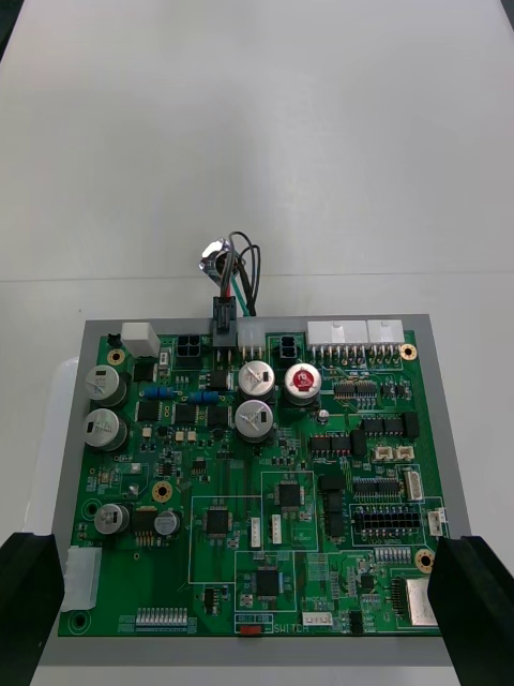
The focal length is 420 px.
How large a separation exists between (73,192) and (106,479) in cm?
37.9

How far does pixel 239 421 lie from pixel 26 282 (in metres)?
0.325

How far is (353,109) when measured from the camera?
20.49 inches

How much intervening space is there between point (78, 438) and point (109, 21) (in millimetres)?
682

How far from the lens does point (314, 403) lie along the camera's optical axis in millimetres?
213

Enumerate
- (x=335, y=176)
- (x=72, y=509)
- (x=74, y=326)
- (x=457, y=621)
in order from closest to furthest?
(x=457, y=621) → (x=72, y=509) → (x=74, y=326) → (x=335, y=176)

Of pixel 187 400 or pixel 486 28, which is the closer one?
pixel 187 400

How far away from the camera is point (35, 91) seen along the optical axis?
0.554 meters

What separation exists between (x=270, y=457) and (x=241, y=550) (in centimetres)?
4.4

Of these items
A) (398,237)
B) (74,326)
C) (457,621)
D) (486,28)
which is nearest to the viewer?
(457,621)

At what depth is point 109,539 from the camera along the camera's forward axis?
0.192 m

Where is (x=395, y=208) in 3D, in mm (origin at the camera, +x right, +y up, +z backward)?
(154, 145, -448)

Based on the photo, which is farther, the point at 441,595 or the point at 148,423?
the point at 148,423

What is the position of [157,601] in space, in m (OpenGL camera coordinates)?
(-0.041, -0.113, -0.182)

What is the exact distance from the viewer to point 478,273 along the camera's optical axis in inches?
16.08

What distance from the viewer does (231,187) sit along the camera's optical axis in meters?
0.467

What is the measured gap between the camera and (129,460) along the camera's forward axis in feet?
0.679

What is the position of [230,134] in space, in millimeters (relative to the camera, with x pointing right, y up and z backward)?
(-25, 253, -506)

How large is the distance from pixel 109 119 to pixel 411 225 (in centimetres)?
39.0

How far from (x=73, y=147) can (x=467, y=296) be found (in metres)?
0.473

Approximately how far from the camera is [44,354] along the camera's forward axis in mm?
381

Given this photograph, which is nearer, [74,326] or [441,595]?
[441,595]

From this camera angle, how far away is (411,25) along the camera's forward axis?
1.956ft
